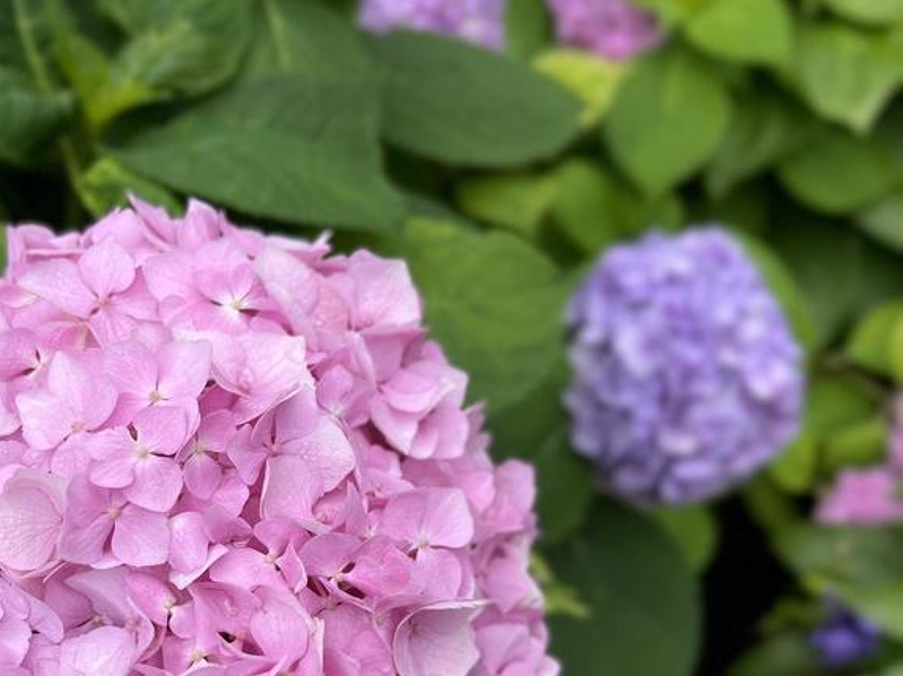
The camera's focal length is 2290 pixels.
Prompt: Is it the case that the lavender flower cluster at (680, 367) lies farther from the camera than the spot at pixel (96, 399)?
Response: yes

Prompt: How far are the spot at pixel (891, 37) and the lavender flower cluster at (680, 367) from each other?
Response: That's roughly 36.1 centimetres.

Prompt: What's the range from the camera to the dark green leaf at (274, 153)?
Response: 87.9 centimetres.

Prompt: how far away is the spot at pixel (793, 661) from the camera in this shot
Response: I'd estimate 143.1 centimetres.

